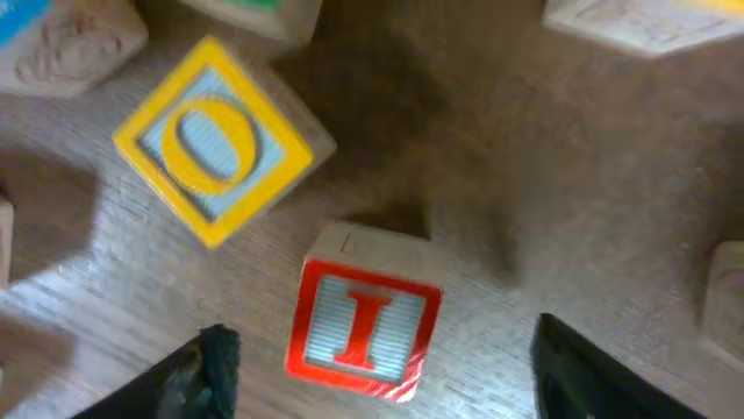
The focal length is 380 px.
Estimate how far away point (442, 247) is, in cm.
10.7
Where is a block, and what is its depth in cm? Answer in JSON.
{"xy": [223, 140], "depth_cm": 7.4}
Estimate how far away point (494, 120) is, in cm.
9.9
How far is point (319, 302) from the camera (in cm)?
8.1
